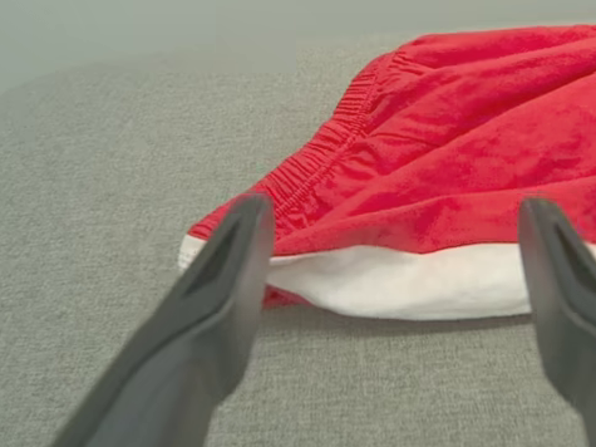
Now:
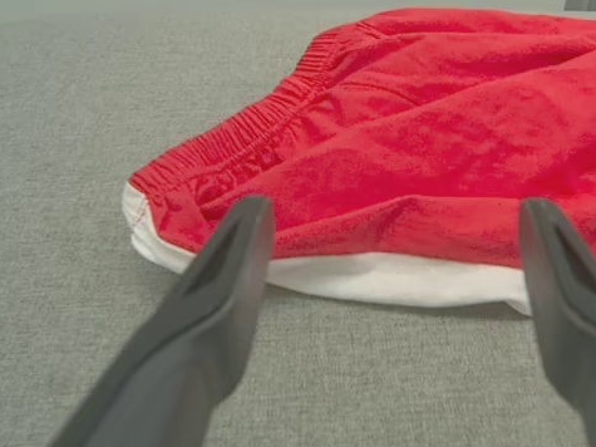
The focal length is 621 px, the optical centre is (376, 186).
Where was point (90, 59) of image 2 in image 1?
[145, 96]
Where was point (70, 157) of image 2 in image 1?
[129, 187]
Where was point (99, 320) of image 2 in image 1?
hidden
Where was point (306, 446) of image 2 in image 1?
out of view
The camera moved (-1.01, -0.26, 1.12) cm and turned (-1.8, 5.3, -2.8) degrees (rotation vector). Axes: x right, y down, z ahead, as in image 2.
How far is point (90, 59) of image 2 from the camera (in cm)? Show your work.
In image 1: (145, 96)
Lens distortion: small
Corrected for the turn = (145, 96) rotated by (1.8, -5.3, 2.8) degrees = (81, 59)
Parallax in x = 81 - 90 = -9 px, too small to triangulate
Estimated depth ≈ 37.0 cm
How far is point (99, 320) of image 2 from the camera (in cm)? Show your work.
In image 1: hidden, so can't triangulate
Estimated depth ≈ 21.4 cm
